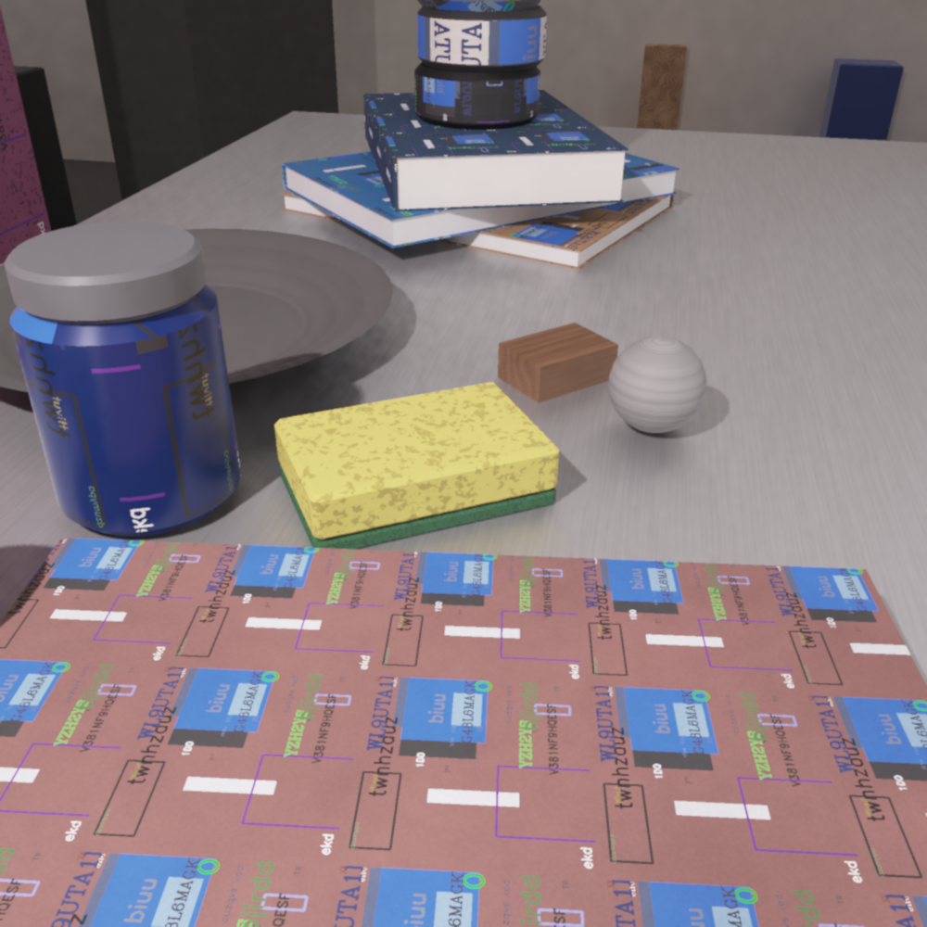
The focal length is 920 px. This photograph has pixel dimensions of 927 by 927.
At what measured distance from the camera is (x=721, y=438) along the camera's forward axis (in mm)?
384

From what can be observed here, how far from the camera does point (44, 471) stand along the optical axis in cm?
35.7

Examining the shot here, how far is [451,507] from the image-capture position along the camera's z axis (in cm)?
32.2

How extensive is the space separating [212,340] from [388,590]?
10.6 cm

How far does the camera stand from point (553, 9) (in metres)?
3.090

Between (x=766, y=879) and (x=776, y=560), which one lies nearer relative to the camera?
(x=766, y=879)

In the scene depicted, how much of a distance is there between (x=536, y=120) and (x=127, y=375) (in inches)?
17.23

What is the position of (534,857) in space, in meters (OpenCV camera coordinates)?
(0.015, 0.082, 0.192)

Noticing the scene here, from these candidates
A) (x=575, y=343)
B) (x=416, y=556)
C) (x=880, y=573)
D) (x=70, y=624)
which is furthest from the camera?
(x=575, y=343)

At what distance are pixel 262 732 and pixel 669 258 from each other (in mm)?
445

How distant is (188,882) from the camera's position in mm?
187

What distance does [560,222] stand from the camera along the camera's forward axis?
1.982 ft

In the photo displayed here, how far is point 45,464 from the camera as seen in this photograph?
362mm

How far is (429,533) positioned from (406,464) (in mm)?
26

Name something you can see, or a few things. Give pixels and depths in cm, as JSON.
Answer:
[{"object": "can", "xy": [476, 97], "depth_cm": 59.3}, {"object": "block", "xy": [556, 361], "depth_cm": 40.6}]

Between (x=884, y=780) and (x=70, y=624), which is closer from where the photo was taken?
(x=884, y=780)

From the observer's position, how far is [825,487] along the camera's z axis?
0.352 meters

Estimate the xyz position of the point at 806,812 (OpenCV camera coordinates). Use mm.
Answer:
(75, 77, 203)
